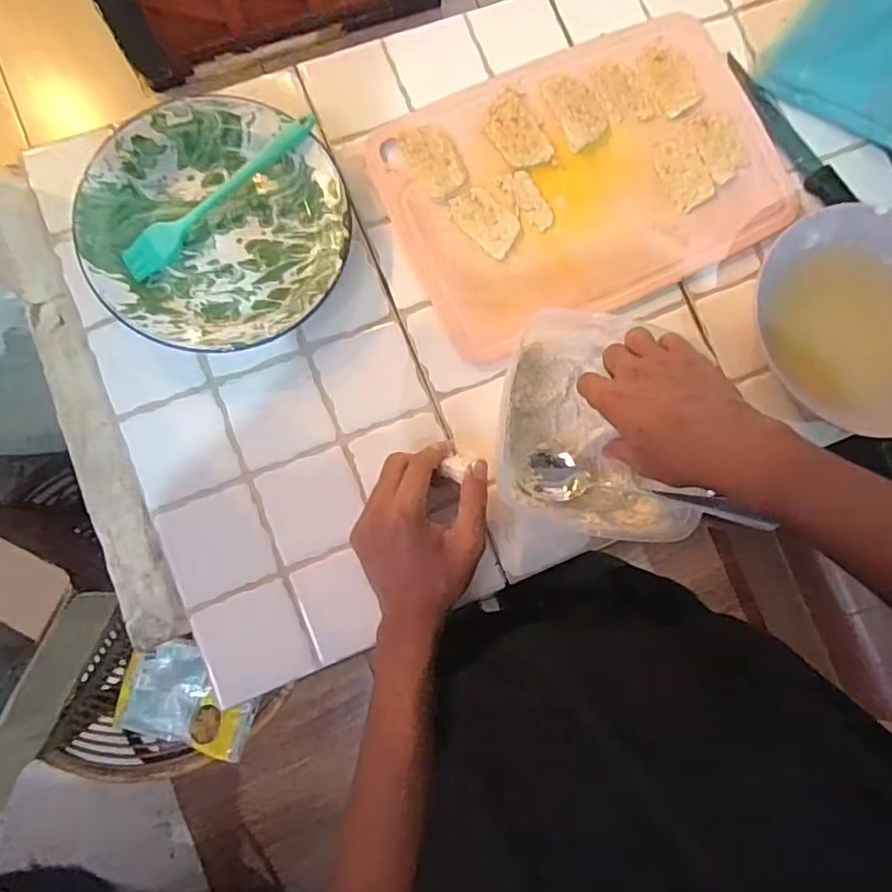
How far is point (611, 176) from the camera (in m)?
0.508
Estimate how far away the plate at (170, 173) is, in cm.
47.7
